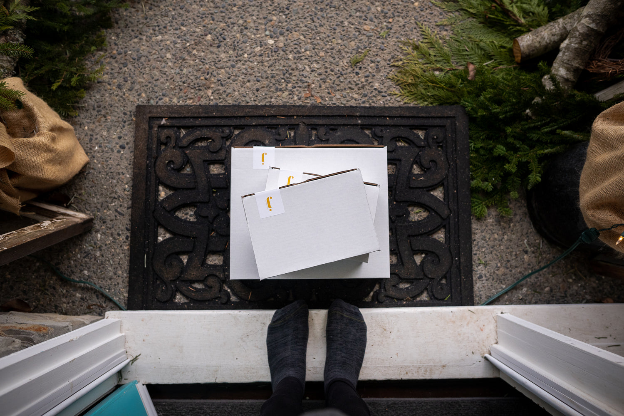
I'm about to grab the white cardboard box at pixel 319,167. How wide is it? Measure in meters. 0.289 meters
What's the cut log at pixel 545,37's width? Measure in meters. 0.057 meters
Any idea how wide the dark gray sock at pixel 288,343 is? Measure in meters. 0.085 meters
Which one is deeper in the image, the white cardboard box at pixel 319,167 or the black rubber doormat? The black rubber doormat
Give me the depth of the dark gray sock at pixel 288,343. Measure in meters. 0.779 meters
